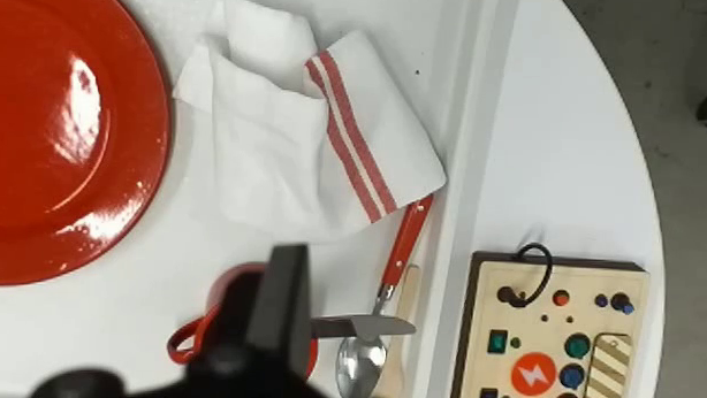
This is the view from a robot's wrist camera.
So how far away from us is the button board near 548,356 in this picture, in inches? Answer in a sentence.
Answer:
The scene depth at the button board near 548,356 is 27.3 inches.
So how far away from us is point 20,162 in this picture, in inches? Answer in a sentence.
Answer:
The scene depth at point 20,162 is 25.5 inches.
So how far away from us is point 35,365 in this picture, in inches? Answer in a sentence.
Answer:
The scene depth at point 35,365 is 27.5 inches.
So how far away from us is point 187,60 in this picture, in inches? Answer in a sentence.
Answer:
The scene depth at point 187,60 is 25.5 inches.
So how far away from us is point 494,135 in this picture, in inches? Answer in a sentence.
Answer:
The scene depth at point 494,135 is 26.6 inches.
